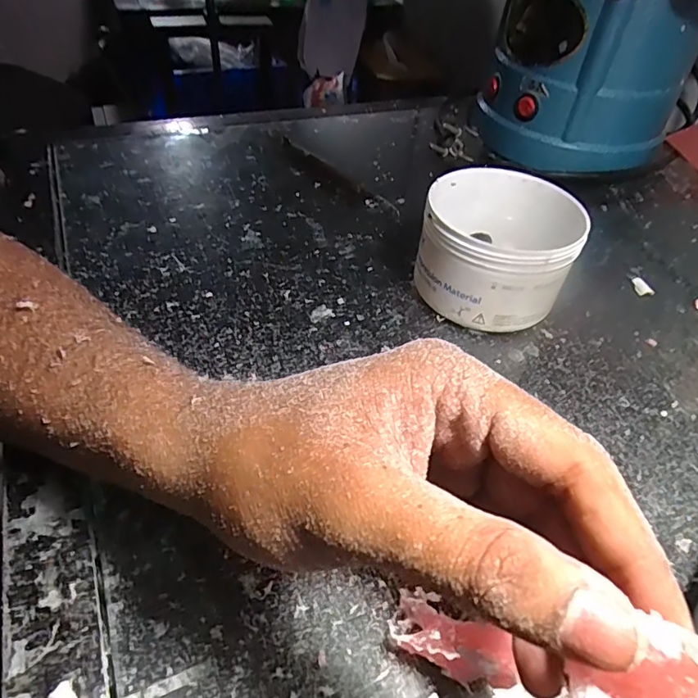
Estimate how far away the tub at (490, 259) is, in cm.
32.2
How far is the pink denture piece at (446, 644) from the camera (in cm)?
18.2
